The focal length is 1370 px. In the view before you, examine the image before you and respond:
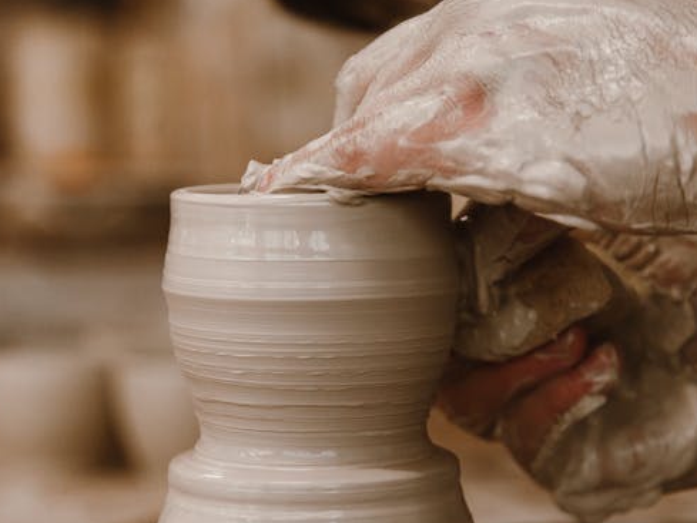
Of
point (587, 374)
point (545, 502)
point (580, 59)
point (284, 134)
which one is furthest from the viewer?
point (284, 134)

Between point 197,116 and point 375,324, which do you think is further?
point 197,116

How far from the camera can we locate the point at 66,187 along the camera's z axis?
12.9 feet

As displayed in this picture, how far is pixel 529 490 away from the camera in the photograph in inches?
95.6

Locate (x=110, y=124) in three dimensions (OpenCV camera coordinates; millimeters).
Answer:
(-732, -421, 4222)

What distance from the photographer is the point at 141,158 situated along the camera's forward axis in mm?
4254

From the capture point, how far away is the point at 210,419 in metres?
1.15

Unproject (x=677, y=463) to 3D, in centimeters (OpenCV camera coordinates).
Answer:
(35, 22, 144)

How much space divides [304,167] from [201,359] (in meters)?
0.18

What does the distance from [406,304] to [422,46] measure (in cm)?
22

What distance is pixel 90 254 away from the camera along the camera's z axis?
13.0ft

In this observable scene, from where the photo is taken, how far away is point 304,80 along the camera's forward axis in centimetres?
363

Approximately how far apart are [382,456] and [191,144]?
322 centimetres

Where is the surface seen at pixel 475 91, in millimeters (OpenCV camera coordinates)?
(96, -128, 1033)

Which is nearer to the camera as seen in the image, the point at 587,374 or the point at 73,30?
the point at 587,374

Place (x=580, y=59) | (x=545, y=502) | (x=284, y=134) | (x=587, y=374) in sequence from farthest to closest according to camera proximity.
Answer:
1. (x=284, y=134)
2. (x=545, y=502)
3. (x=587, y=374)
4. (x=580, y=59)

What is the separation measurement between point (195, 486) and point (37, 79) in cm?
315

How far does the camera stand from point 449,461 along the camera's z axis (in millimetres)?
1151

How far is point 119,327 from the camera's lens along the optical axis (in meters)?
3.71

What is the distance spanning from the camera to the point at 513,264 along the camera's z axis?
116 centimetres

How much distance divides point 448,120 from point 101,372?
180 cm

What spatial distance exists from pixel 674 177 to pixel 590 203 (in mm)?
69
